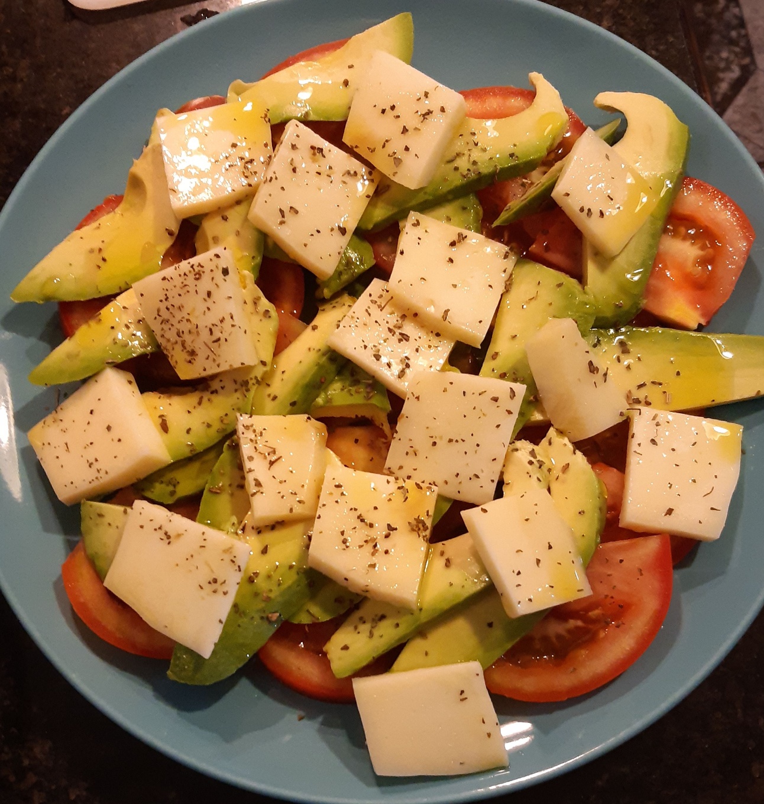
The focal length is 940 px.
The image puts the pale yellow avocado slice at (327, 75) at a depth of 30.5 cm.
Along the camera's viewing axis, the red tomato slice at (593, 627) is 29.5 cm out.
The range from the camera to point (446, 595) is 27.9 cm.
The pale yellow avocado slice at (327, 75) and the green avocado slice at (664, 176) are 11.4 cm apart.
The camera's distance to the cheese cube at (312, 198) comes out to 29.2 cm.
From the lens, the avocado slice at (486, 609) is about 28.5 cm away.
